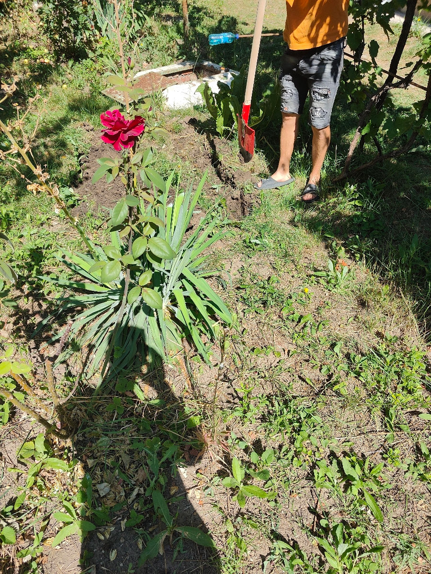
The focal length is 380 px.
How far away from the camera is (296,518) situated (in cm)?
168

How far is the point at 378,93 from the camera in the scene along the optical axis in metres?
3.04

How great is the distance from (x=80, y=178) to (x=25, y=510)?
257cm

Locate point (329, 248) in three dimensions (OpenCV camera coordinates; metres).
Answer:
(0.88, -0.30, 2.93)

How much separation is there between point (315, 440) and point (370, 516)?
379 millimetres

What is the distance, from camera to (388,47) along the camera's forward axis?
6.02m

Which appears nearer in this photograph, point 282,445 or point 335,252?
point 282,445

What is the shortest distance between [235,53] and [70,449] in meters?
5.77

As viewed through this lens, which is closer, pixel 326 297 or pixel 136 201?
pixel 136 201

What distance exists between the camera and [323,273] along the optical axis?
106 inches

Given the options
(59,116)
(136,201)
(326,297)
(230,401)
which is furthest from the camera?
(59,116)

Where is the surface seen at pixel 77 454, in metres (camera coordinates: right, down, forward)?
(-0.67, 0.81, 1.84)

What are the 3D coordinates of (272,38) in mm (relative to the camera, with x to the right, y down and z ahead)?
(944, -4111, 6277)

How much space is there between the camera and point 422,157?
145 inches

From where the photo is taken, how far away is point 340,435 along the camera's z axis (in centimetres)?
193

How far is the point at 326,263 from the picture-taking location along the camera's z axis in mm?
2811

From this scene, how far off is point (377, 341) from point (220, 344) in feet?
3.19

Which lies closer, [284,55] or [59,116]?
[284,55]

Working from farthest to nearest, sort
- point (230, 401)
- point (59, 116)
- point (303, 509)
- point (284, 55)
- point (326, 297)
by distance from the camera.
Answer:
point (59, 116) → point (284, 55) → point (326, 297) → point (230, 401) → point (303, 509)

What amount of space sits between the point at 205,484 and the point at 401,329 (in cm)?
152

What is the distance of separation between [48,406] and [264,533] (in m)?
1.23

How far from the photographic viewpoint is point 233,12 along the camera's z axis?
23.9 feet

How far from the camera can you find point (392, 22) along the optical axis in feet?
21.4
